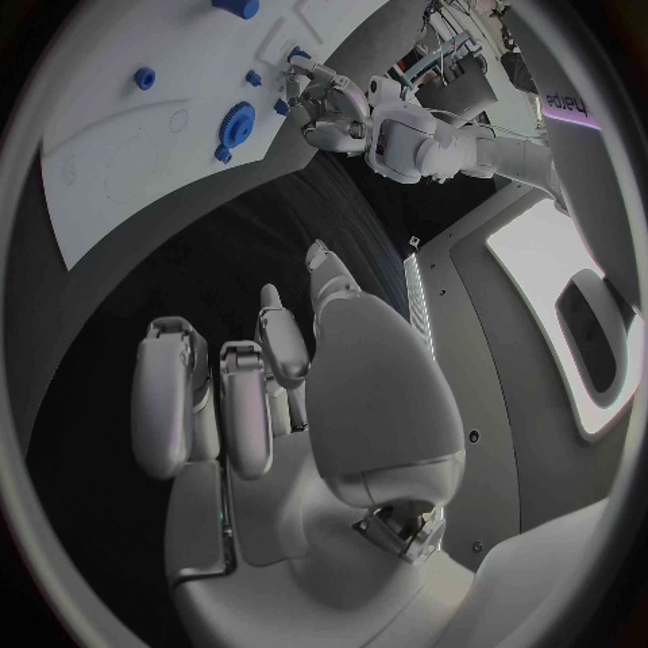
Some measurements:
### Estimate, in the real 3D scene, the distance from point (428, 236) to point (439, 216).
35 centimeters

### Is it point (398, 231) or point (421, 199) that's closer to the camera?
Point (421, 199)

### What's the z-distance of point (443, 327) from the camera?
172 centimeters

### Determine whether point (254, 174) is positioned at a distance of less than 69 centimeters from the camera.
Yes

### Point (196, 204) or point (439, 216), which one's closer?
Point (196, 204)

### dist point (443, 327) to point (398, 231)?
169 centimeters

